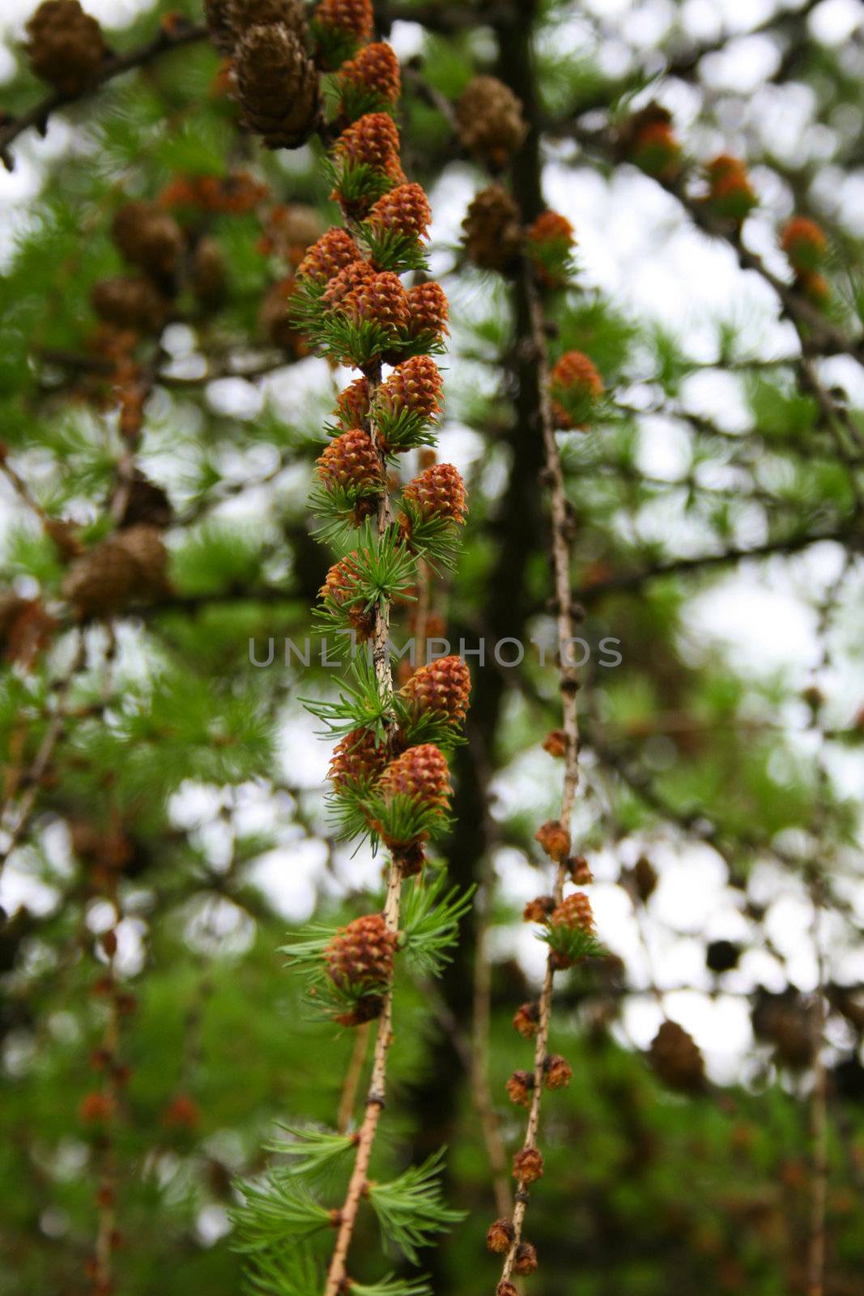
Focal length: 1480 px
| the thin brown twig seen at column 572, row 729 depth estimate | 12 inches |
| the dried brown cone seen at column 276, row 86 longest dimension | 1 inch |
| the dried brown cone seen at column 276, row 86 depth from viewpoint | 13 inches |
